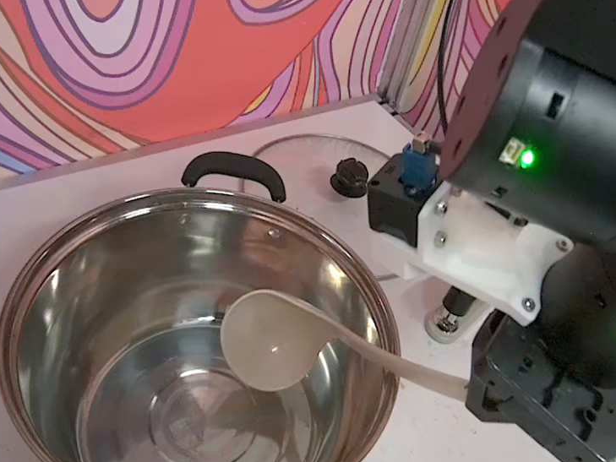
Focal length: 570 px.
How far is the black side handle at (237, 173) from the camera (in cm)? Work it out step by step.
True size ≈ 8.0 cm
Opposite edges: (187, 165), (282, 182)
Size in the image = √((282 - 187)² + (182 - 165)²) = 97 px
Depth = focal length × true size / size in the image = 570 × 8.0 / 97 = 47.0 cm
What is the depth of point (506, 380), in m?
0.233
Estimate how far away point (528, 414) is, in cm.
23.7
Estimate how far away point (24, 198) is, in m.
0.569
